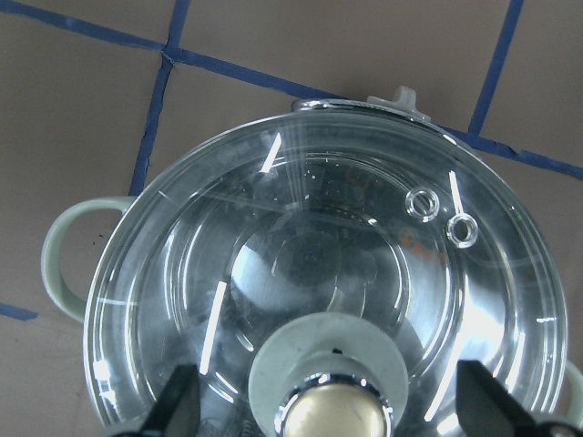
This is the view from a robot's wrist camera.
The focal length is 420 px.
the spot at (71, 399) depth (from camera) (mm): 366
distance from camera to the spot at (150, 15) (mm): 317
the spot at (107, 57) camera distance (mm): 322
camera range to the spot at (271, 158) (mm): 208
